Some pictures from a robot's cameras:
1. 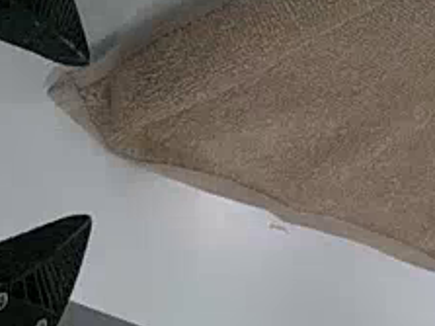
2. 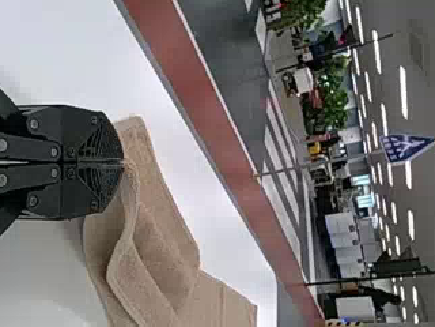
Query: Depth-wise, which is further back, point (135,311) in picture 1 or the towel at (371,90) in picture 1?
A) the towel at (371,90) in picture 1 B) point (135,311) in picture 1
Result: B)
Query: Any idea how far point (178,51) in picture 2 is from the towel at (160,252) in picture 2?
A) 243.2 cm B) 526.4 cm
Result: A)
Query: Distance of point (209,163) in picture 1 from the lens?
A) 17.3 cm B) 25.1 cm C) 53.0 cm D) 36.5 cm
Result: B)
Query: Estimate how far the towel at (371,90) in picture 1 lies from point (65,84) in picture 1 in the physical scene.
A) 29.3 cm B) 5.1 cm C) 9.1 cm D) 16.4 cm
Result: D)
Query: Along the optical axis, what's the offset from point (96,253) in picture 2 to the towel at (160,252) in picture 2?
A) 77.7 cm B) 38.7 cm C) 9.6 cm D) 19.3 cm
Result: C)
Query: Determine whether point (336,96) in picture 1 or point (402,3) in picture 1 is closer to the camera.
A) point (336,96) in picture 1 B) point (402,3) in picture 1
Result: B)
